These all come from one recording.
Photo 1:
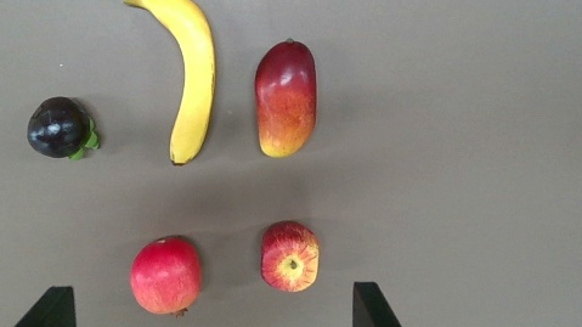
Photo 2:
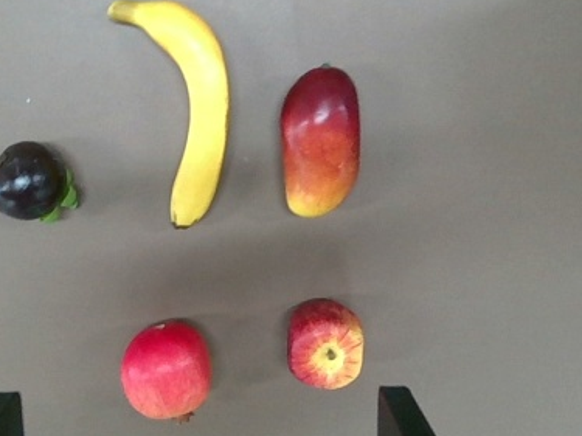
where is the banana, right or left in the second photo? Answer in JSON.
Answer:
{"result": "left"}
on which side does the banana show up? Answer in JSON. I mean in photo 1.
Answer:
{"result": "left"}
